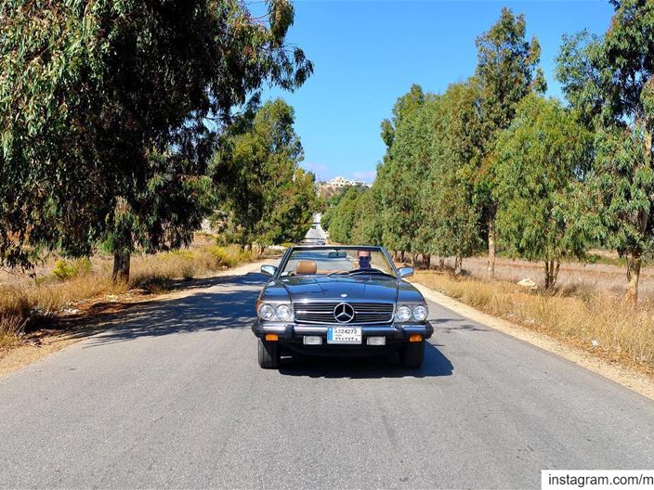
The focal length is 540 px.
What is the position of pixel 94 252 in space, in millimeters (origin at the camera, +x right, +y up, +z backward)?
(-7279, -248, -16861)

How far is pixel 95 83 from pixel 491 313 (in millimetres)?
10649

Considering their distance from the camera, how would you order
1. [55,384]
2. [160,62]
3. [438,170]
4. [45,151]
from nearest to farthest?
[55,384] → [45,151] → [160,62] → [438,170]

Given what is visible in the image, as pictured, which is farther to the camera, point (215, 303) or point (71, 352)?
point (215, 303)

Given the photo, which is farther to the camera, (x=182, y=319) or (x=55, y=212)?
(x=182, y=319)

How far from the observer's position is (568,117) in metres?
15.4

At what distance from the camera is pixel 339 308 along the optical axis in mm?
5874

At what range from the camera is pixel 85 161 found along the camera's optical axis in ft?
28.5

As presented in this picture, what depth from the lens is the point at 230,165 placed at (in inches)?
811

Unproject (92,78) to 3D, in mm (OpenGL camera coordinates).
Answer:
(-3363, 2391, -7729)

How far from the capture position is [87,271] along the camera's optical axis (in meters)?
20.2

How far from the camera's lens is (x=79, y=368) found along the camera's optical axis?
21.8 feet

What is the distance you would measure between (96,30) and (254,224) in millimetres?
37620

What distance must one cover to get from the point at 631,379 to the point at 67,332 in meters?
8.94

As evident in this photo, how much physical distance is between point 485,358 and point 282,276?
305cm

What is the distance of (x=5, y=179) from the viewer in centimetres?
726

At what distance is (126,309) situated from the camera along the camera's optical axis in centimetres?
1343

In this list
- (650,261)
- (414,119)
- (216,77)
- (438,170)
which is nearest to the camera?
(216,77)

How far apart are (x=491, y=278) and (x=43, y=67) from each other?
19225 millimetres

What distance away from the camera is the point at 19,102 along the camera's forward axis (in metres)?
7.06

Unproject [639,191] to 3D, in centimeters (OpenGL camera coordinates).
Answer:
(659, 113, -1126)

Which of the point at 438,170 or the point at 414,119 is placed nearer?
the point at 438,170

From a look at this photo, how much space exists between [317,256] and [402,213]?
27756 mm
